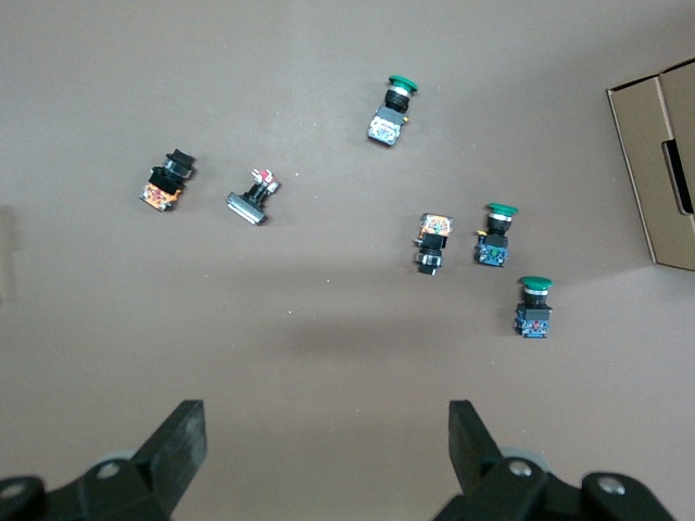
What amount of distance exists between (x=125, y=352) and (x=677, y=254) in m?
0.723

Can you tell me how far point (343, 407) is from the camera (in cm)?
58.3

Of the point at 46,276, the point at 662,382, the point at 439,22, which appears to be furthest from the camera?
the point at 662,382

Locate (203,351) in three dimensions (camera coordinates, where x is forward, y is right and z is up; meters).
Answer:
(0.567, -0.199, -0.121)

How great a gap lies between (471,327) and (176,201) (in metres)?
0.423

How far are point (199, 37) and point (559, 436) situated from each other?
718 mm

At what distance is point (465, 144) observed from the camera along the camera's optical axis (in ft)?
1.748

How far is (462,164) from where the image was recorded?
1.760 ft

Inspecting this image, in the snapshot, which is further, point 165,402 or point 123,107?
point 165,402

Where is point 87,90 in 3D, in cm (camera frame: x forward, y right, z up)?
(51.4, -32.5, 21.2)

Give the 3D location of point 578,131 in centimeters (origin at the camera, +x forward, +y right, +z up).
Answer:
(53.3, 29.1, 16.7)

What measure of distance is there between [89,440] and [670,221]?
0.815 m

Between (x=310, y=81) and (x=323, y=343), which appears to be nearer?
(x=310, y=81)

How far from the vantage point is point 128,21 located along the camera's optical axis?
0.504 meters

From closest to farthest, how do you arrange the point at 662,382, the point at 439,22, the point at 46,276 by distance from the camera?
the point at 439,22
the point at 46,276
the point at 662,382

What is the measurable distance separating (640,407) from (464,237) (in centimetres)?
35.8

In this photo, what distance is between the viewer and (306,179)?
1.757 feet

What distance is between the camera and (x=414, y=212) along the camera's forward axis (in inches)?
21.43

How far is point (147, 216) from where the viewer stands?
0.539 m

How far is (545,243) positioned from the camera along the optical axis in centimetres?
55.4

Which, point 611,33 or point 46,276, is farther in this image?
point 46,276

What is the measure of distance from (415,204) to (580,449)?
0.428 m

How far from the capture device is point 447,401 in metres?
0.584
